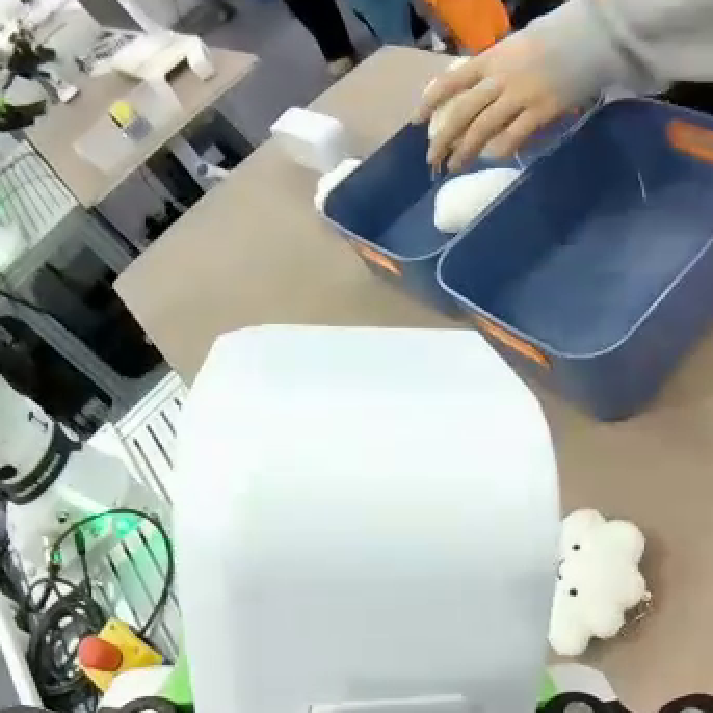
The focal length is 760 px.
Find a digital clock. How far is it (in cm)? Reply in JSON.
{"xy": [371, 533], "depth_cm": 8.9}
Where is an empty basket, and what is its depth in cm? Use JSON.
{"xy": [641, 375], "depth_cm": 53.1}
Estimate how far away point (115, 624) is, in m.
0.845
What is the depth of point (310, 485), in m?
0.089
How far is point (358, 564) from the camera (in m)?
0.089
